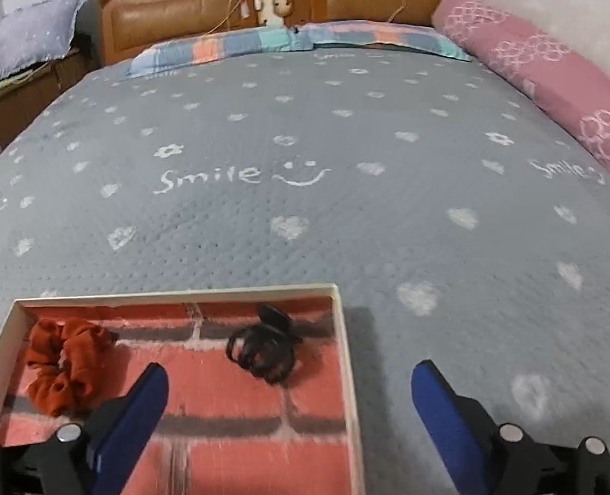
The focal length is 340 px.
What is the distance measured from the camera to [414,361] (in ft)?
0.81

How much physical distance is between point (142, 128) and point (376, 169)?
48.8 cm

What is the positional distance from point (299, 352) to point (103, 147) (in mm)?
583

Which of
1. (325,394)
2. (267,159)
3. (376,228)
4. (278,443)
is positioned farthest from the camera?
(267,159)

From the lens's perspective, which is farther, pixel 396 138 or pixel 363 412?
pixel 396 138

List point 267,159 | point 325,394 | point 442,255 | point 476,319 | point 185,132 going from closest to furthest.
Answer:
1. point 325,394
2. point 476,319
3. point 442,255
4. point 267,159
5. point 185,132

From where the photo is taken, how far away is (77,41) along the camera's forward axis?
1.16 m

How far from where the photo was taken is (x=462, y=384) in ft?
0.74

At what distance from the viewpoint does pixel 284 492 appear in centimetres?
17.5

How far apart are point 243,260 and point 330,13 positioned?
4.667 ft

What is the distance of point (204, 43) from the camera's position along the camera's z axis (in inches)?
40.77

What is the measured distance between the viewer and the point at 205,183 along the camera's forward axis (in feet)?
1.43

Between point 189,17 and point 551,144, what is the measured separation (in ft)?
4.82

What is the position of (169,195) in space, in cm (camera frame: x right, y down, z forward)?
(-18.0, -7.2, 42.2)

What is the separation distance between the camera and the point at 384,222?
0.37 m

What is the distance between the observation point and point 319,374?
0.24m

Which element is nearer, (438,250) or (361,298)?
(361,298)

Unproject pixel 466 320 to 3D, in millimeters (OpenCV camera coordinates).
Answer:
(144, 63, 269)

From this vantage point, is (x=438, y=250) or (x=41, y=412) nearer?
(x=41, y=412)

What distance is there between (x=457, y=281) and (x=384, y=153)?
25.2 centimetres

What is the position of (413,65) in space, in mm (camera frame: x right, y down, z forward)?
(340, -567, 898)

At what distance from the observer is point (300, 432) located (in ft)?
0.68

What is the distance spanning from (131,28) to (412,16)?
1.30 m
